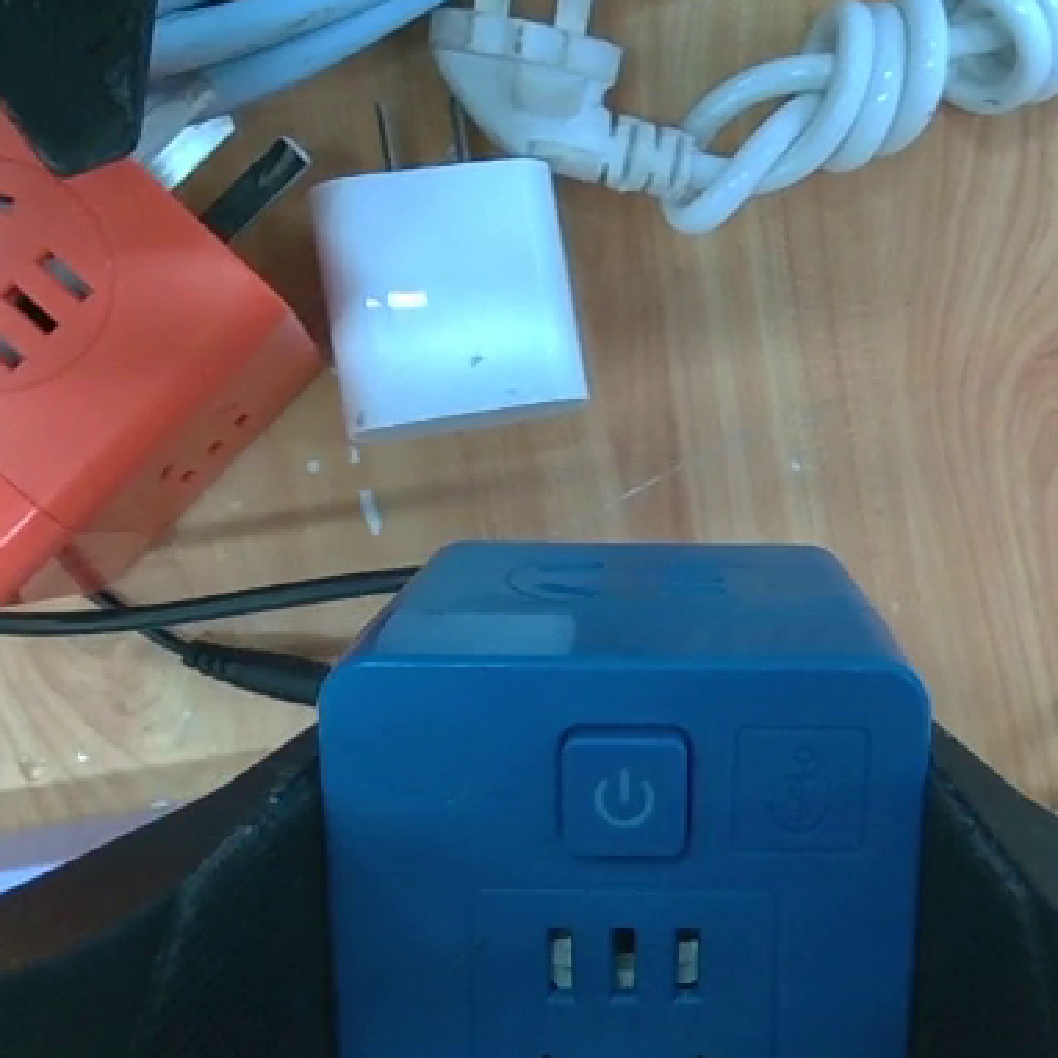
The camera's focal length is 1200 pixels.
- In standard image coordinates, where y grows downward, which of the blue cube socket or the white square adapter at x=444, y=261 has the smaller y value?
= the white square adapter
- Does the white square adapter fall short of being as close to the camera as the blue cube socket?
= yes
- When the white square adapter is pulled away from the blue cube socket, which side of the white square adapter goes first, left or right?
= left
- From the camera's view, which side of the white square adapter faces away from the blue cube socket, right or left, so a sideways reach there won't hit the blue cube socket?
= left
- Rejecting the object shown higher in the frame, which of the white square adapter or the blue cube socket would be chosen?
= the blue cube socket
